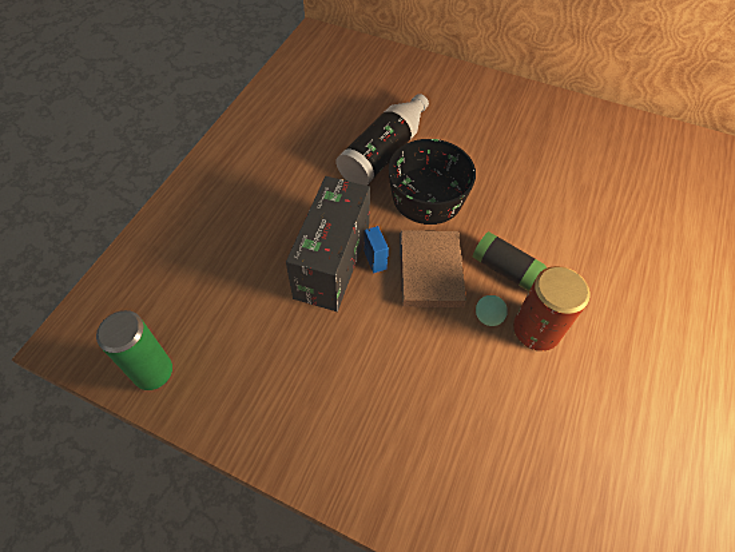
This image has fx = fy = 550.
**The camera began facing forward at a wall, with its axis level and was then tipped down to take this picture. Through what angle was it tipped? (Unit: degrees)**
around 60°

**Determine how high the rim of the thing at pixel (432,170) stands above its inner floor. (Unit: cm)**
around 6 cm

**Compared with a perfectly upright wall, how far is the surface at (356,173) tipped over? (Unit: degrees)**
around 0°

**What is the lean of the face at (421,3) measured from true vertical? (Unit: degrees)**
around 0°

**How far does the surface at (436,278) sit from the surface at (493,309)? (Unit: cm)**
around 9 cm

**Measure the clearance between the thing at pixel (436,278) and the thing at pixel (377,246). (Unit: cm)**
around 2 cm

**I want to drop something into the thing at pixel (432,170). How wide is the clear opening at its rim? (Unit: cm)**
around 13 cm

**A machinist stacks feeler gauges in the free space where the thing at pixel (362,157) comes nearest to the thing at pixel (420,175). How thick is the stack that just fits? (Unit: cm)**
around 2 cm

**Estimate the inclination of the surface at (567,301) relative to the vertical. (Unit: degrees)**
around 89°

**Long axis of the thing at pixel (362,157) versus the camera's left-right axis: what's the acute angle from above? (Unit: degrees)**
around 54°

